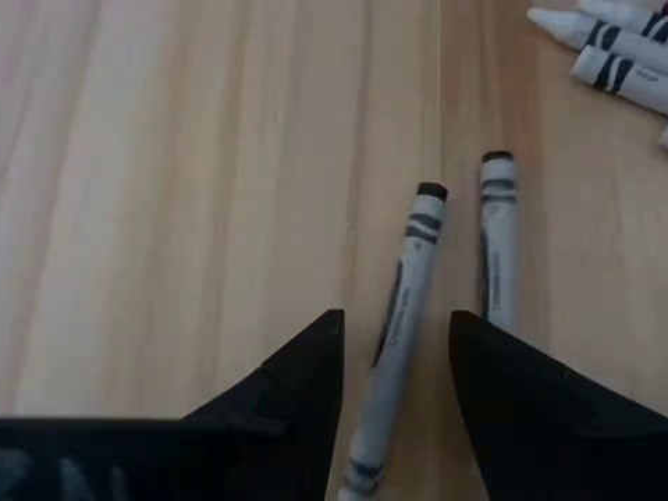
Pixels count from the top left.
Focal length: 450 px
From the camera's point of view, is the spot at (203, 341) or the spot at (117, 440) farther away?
The spot at (203, 341)
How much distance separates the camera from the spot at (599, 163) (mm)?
Approximately 114 millimetres
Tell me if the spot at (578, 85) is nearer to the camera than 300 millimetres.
Yes
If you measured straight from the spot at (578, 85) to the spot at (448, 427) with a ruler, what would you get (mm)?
Approximately 98 millimetres
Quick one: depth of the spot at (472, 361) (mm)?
Approximately 88 millimetres
